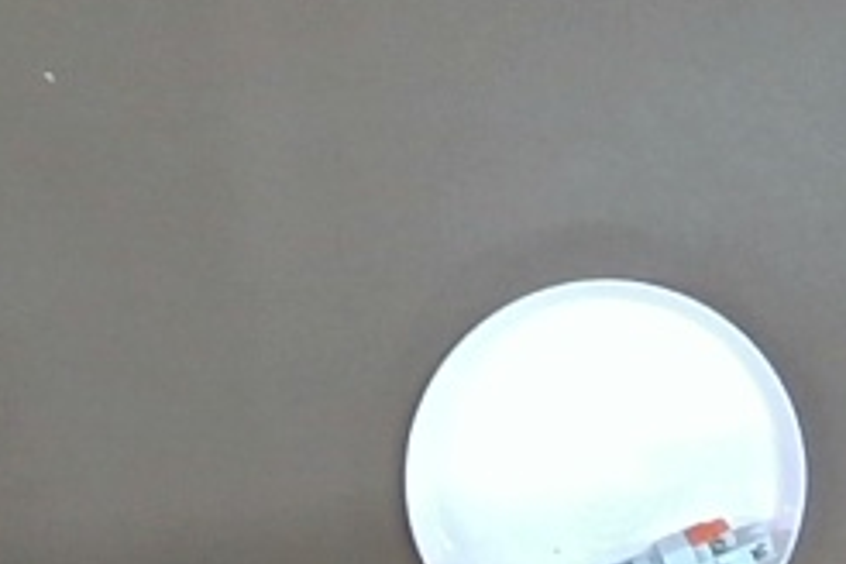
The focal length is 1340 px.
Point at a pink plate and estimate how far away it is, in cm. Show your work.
Position in the image: (555, 455)
Edges: (404, 478), (806, 478)
Size in the image = 806 - 404 = 402 px
Real size ≈ 18.7 cm
Distance = focal length · real size / size in the image = 1340 · 18.7 / 402 = 62.3 cm
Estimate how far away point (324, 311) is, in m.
0.628
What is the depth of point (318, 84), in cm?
61.9
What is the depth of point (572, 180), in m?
0.621
